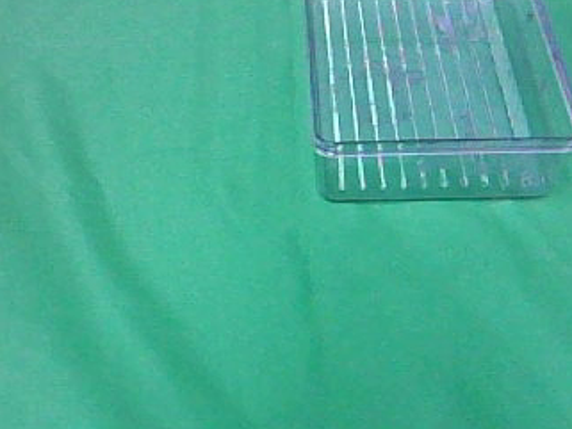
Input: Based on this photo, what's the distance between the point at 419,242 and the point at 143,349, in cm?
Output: That's roughly 15 cm.
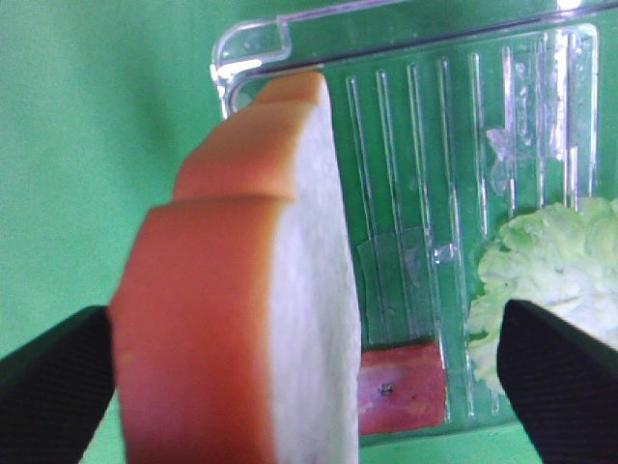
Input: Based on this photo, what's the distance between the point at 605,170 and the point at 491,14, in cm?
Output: That's roughly 7 cm.
